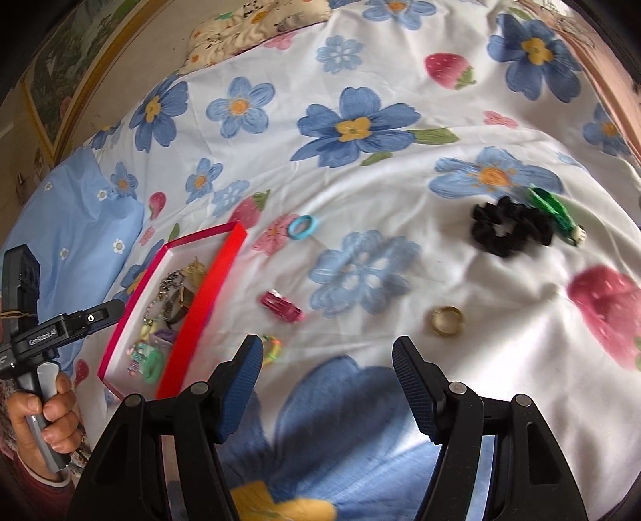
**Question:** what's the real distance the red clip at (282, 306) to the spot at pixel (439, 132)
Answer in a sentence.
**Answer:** The red clip at (282, 306) and the spot at pixel (439, 132) are 393 millimeters apart.

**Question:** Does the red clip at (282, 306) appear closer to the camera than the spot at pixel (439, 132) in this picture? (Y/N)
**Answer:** Y

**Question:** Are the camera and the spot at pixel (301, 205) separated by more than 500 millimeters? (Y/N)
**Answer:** N

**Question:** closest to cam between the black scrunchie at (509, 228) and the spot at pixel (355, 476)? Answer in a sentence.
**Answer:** Looking at the black scrunchie at (509, 228) and the spot at pixel (355, 476), what sits nearer the lens is the spot at pixel (355, 476).

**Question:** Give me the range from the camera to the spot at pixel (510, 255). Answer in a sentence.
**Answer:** From the lens, the spot at pixel (510, 255) is about 167 millimeters away.

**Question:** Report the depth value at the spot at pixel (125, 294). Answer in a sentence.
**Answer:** The distance between the lens and the spot at pixel (125, 294) is 460 millimeters.

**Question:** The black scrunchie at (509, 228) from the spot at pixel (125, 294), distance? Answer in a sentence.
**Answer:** The distance separating the black scrunchie at (509, 228) and the spot at pixel (125, 294) is roughly 719 millimeters.

